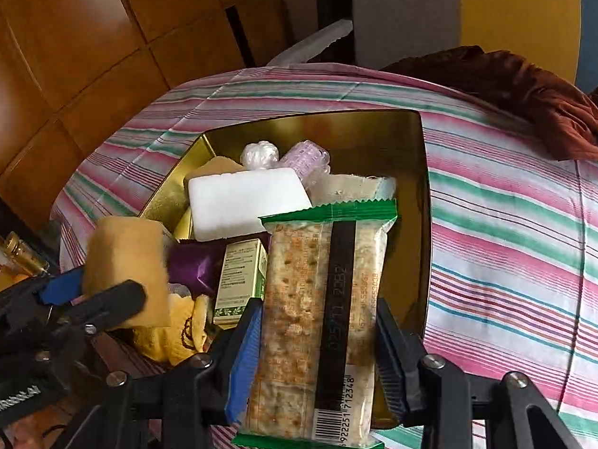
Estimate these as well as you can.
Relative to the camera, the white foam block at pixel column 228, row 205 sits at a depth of 21.9 cm.
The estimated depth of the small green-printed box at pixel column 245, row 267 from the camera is 20.9 cm.
